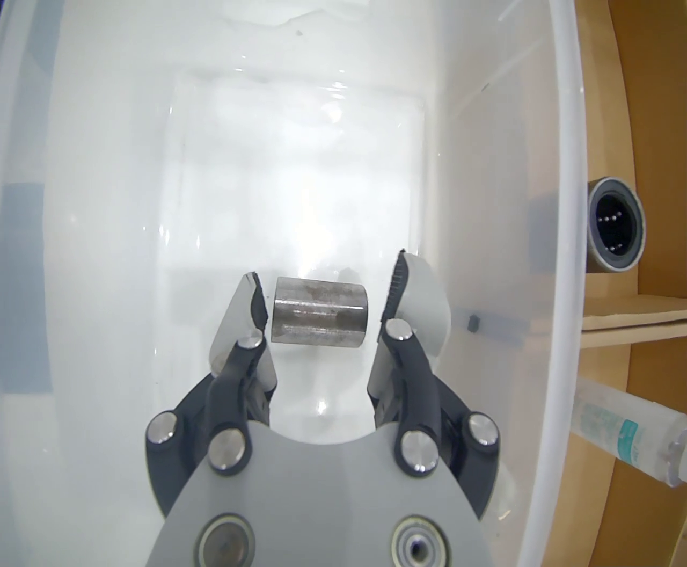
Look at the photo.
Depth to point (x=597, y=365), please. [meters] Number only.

0.203

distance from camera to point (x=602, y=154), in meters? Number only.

0.203

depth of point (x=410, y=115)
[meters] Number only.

0.177

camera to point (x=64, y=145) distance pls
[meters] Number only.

0.146

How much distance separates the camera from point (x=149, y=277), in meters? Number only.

0.156

